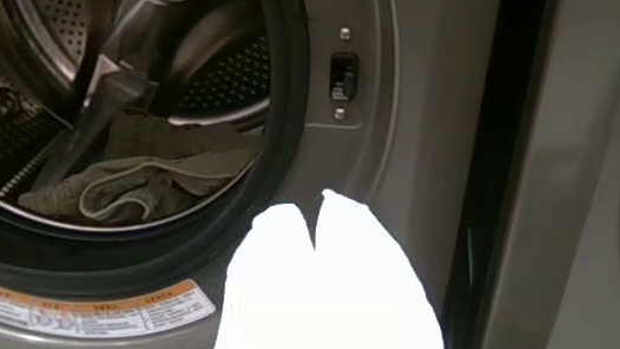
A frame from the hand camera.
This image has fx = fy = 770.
Find the real distance, not the image one, between the spot at pixel 456,92 and the spot at pixel 602,110. Give it in inches. Roughly is fine. approx. 4 inches
What is the depth separation between the spot at pixel 608,27 and the spot at pixel 137,346, the farther of the two in inches? Roughly is fine. approx. 8 inches
Is the spot at pixel 602,110 nearer the camera than the spot at pixel 208,231, or is it the reverse? the spot at pixel 602,110
which is deeper the spot at pixel 456,92 or the spot at pixel 481,292 the spot at pixel 481,292
Camera-to-spot at pixel 546,148 range in inches? Roughly is fine. approx. 22 inches
What distance separates the spot at pixel 608,27 from the spot at pixel 481,292 in inches? Roughly is fine. approx. 10 inches
What's the spatial distance between the spot at pixel 137,346 and the spot at pixel 208,231 in inches? Roughly is fine. approx. 6 inches
